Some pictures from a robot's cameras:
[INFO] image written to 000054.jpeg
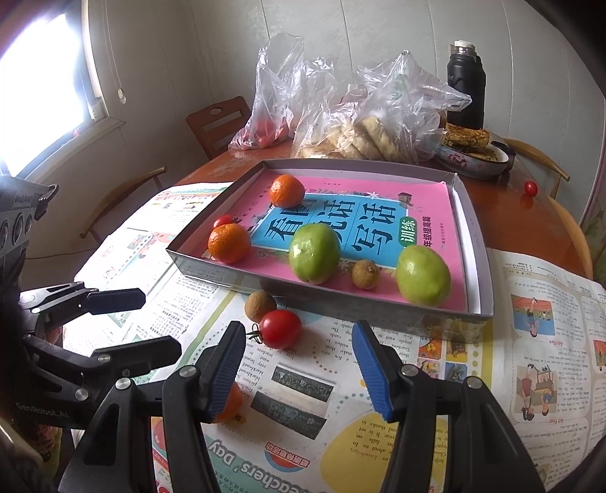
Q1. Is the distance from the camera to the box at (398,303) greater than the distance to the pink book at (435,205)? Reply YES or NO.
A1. NO.

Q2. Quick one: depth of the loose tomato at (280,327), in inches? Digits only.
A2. 6.2

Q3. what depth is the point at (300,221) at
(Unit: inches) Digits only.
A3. 10.5

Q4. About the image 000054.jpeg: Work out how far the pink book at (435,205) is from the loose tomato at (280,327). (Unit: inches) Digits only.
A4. 9.2

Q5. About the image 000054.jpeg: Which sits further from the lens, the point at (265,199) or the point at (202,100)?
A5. point at (202,100)

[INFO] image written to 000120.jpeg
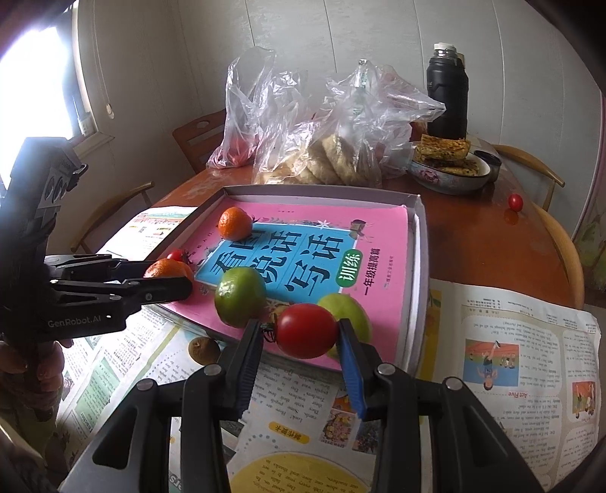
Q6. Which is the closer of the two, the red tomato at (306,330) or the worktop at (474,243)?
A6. red tomato

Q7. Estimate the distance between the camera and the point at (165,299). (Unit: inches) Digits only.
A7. 5.7

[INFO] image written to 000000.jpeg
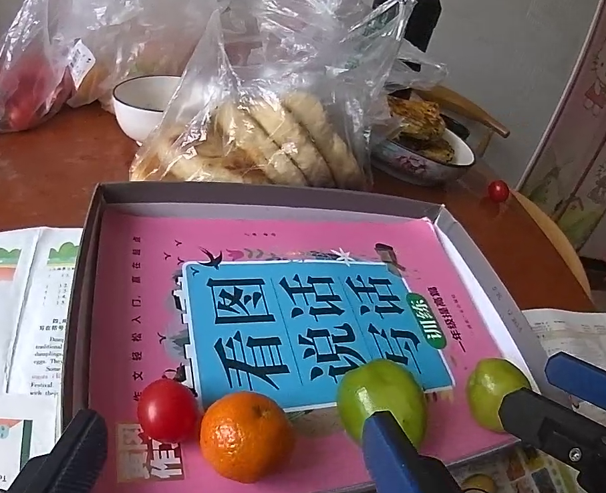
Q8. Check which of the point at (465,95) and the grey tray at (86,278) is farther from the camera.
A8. point at (465,95)

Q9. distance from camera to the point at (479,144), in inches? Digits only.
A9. 51.5

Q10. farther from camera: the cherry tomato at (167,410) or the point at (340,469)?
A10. point at (340,469)

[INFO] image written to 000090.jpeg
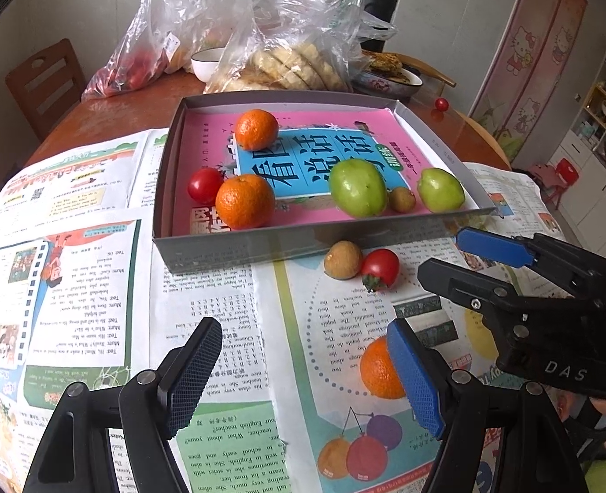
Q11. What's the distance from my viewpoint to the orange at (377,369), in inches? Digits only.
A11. 5.2

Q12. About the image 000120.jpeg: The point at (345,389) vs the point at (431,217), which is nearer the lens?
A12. point at (345,389)

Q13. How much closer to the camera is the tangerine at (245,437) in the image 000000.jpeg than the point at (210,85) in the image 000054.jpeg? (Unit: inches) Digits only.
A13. 33.8

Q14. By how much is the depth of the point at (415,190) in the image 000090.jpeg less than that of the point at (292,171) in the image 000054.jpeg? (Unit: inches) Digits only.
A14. 3.5

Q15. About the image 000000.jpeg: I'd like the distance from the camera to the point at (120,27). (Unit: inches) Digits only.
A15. 13.7

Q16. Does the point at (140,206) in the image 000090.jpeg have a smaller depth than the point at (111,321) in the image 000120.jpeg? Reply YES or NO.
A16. NO.

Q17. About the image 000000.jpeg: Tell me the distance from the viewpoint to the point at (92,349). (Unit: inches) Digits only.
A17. 7.7

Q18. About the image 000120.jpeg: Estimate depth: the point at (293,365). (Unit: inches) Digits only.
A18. 5.8

